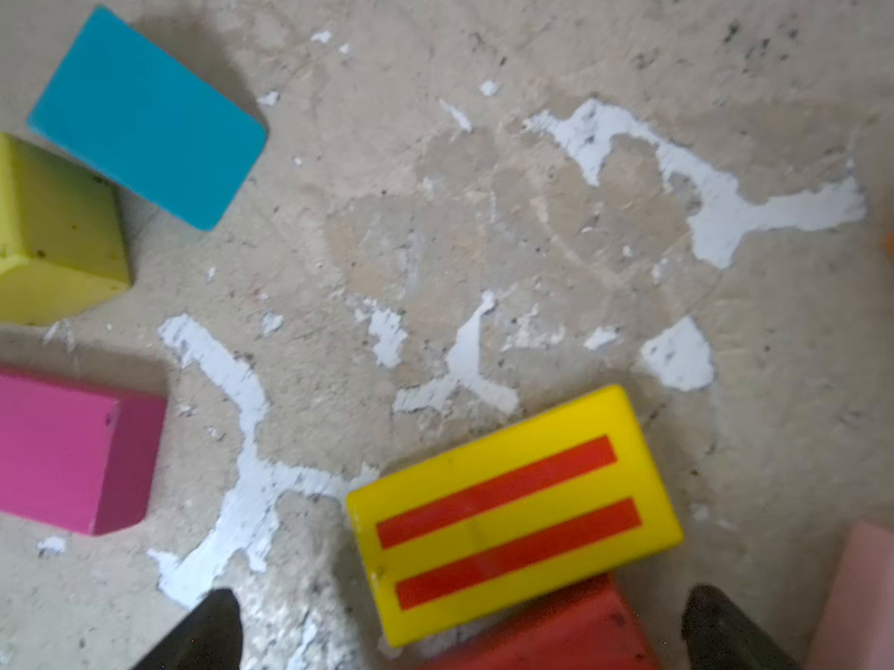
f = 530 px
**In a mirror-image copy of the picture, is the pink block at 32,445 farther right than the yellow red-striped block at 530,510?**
yes

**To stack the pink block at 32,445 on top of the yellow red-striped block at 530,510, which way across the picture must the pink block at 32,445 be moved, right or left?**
right

